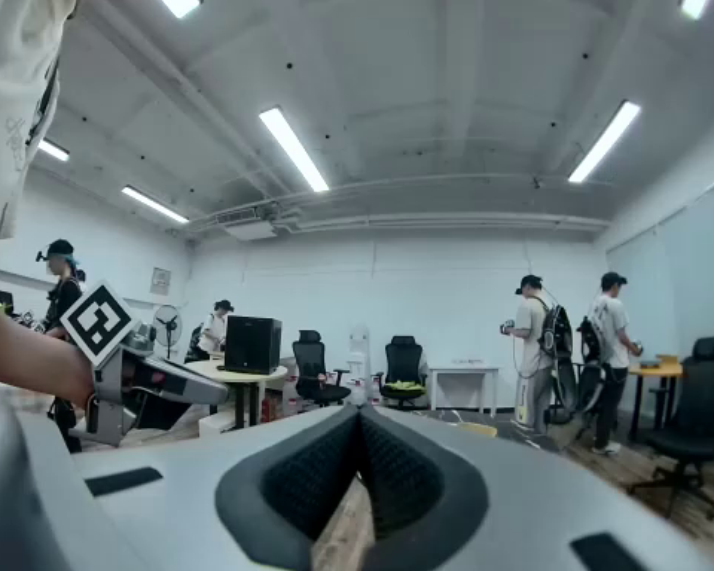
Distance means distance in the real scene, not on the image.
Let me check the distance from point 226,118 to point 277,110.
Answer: 133.0 centimeters
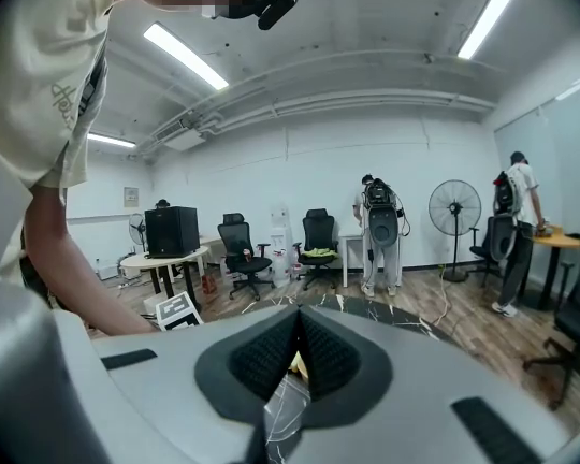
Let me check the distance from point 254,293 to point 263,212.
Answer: 141.4 centimeters
